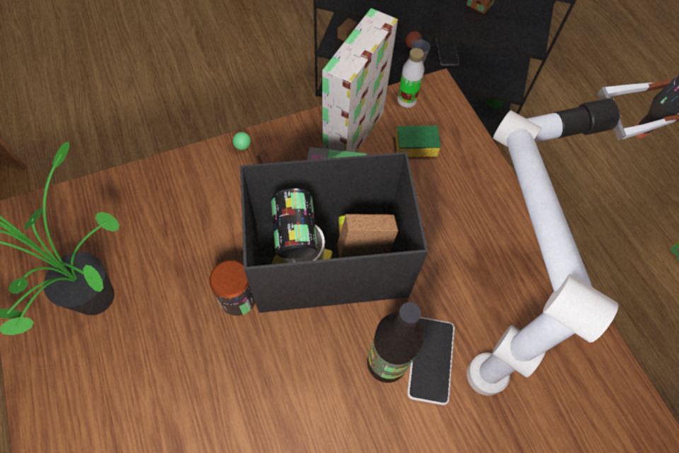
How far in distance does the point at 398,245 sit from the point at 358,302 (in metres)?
0.15

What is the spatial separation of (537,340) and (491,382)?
266 millimetres

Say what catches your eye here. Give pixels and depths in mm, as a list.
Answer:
- bottle [411, 78]: 1193 mm

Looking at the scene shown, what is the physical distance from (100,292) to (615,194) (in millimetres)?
2002

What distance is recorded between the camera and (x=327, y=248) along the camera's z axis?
109.5 centimetres

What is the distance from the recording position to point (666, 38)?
8.487ft

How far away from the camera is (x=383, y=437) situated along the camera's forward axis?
3.055 ft

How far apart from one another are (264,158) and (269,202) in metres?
0.18

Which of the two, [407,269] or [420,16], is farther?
[420,16]

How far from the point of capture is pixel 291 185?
99.5 cm

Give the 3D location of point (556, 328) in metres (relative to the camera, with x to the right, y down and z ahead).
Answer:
(0.266, 0.125, 0.643)

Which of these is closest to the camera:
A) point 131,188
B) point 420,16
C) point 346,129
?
point 346,129

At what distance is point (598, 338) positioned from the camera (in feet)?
3.36

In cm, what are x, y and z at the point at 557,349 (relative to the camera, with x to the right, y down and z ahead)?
(42.2, 23.7, 101.3)

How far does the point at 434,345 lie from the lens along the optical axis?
39.42 inches

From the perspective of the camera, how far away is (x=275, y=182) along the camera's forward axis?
3.214ft

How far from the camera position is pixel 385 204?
1.10m

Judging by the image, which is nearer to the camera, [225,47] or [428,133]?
[428,133]
